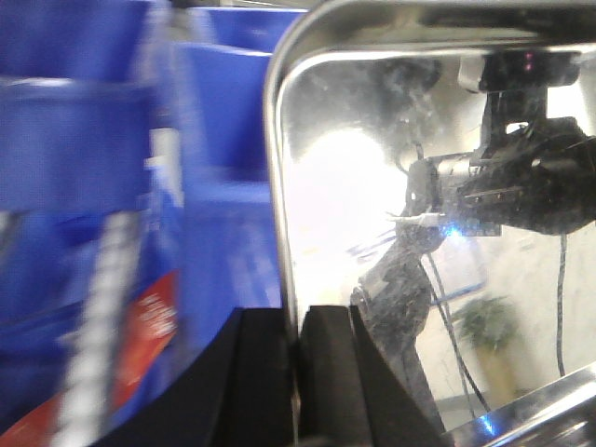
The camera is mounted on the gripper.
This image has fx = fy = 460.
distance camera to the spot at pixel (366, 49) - 6.3 in
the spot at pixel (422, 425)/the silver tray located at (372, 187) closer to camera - The spot at pixel (422, 425)
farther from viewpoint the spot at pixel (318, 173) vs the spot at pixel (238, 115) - The spot at pixel (238, 115)
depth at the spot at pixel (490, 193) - 7.0 in
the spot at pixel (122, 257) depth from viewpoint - 23.0 in
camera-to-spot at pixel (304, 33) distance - 5.9 in
